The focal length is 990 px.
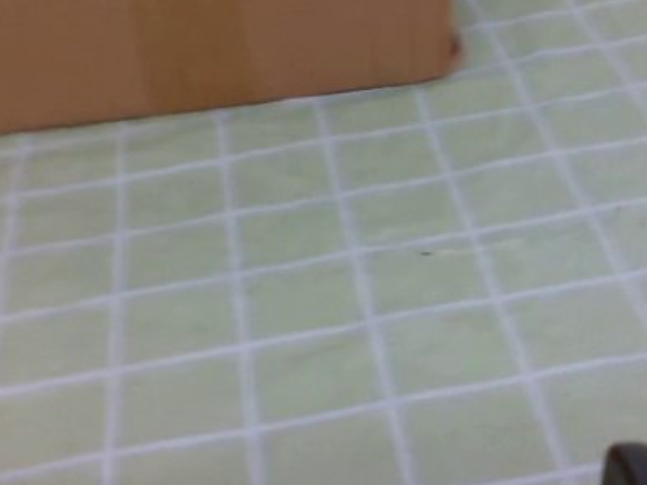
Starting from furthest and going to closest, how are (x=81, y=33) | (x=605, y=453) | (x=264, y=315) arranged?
1. (x=81, y=33)
2. (x=264, y=315)
3. (x=605, y=453)

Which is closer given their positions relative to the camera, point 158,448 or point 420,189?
point 158,448

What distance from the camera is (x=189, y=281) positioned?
0.401m

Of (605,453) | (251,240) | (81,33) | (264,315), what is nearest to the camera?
(605,453)

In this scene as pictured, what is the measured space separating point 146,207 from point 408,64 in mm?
146

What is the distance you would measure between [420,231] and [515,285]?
0.049 m

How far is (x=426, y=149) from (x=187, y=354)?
152 millimetres

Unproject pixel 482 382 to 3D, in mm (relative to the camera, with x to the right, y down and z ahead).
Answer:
(55, 49, 344)

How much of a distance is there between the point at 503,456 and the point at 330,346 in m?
0.077

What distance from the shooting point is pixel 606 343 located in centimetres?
35.2

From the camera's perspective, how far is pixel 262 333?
14.70 inches

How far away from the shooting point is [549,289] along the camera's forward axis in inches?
14.77

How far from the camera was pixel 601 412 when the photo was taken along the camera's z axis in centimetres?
33.0

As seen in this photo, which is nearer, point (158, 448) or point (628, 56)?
point (158, 448)

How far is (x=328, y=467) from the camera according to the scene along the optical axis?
0.324 meters

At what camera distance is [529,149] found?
44.2 centimetres

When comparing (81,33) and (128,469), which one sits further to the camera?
(81,33)

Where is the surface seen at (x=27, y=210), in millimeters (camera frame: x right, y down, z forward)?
(-133, -14, 448)

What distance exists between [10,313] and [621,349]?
0.768 ft

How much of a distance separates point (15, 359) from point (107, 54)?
16.2cm

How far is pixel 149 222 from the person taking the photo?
0.432 metres

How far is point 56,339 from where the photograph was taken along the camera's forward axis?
0.383 metres

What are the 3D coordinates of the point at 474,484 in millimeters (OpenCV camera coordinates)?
(48, 76, 314)
